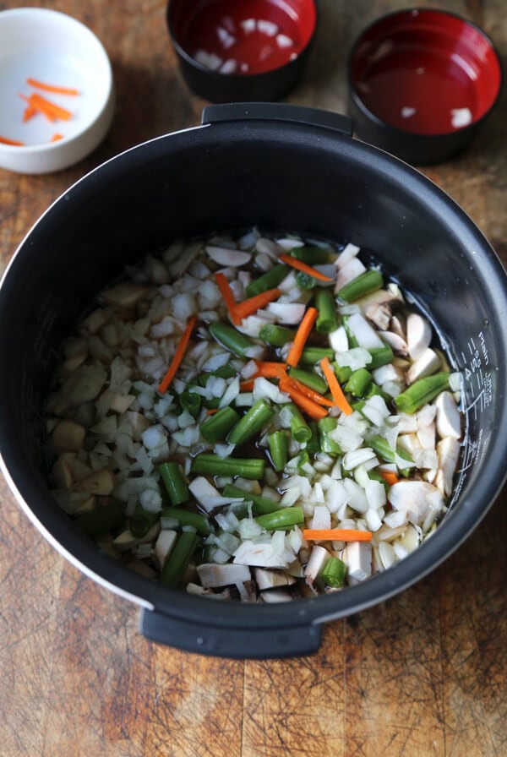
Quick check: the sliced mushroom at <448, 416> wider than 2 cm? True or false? False.
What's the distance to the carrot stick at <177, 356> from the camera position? 52.9 cm.
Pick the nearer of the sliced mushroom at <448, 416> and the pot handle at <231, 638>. The pot handle.
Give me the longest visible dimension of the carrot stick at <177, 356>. 3.8 cm.
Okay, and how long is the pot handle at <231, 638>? 6.3 cm.
